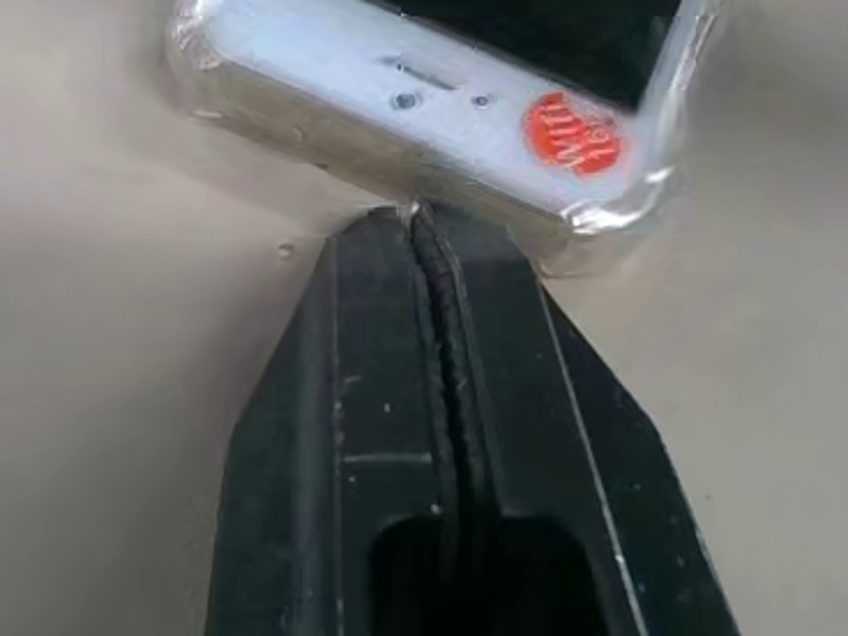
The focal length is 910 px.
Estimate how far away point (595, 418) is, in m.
0.063
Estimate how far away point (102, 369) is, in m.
0.094
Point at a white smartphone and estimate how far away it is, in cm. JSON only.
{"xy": [462, 3], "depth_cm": 11.1}
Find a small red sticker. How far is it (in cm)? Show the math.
Pixel: (574, 137)
Edges: (529, 116), (618, 158)
Size in the image = sqrt((618 - 529)^2 + (158 - 116)^2) = 98 px
Actual size ≈ 1.1 cm
Depth = focal length * actual size / size in the image = 910 * 1.1 / 98 = 10.2 cm
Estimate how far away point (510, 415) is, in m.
0.062
